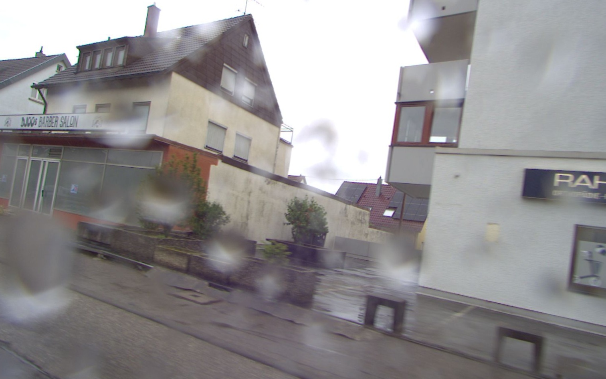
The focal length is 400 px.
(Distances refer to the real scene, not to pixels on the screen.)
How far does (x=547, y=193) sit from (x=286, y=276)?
609cm

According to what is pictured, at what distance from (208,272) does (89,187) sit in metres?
9.08

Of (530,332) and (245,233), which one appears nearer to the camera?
(530,332)

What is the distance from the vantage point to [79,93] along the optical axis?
19.0 meters

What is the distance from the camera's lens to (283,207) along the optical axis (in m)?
17.7

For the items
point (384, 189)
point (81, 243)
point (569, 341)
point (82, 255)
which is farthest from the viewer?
point (384, 189)

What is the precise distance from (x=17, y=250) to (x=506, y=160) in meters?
11.5

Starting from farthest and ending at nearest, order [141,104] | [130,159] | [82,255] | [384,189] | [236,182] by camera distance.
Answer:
1. [384,189]
2. [141,104]
3. [236,182]
4. [130,159]
5. [82,255]

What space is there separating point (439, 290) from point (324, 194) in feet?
38.5

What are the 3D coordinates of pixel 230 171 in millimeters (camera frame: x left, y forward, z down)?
(2675, 14540, -637)

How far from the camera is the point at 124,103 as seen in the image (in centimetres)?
1701

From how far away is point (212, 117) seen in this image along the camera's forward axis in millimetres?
17688

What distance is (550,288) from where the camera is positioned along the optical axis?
8.57 m

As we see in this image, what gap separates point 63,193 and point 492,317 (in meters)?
15.0

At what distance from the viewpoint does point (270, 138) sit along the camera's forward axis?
70.6ft

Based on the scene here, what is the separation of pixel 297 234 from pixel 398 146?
5073 mm

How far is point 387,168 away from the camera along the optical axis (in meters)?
13.8

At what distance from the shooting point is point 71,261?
8.14 m

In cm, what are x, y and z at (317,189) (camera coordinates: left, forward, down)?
(-73, 2027, 1)

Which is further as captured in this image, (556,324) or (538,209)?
(538,209)

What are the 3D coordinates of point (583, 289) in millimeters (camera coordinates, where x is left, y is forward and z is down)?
(-5819, 8353, 2017)

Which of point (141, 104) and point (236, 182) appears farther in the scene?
point (141, 104)

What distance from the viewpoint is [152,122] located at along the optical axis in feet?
52.0
